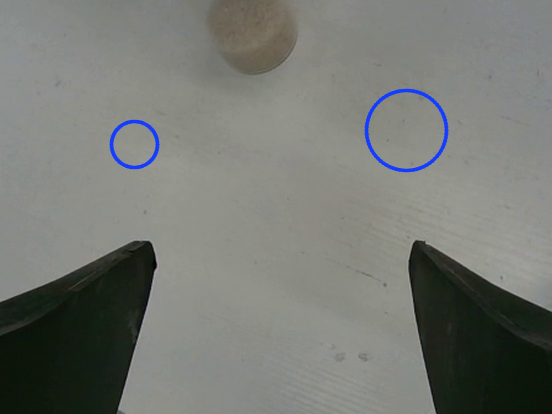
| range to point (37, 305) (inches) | 4 |
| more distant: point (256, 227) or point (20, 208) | point (20, 208) |
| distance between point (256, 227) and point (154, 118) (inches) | 5 |
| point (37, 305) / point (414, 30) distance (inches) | 13 |
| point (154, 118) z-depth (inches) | 15 |
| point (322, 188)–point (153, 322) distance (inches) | 6 |
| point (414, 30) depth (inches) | 13 |
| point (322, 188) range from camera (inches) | 13 |
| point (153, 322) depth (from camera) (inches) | 14 |
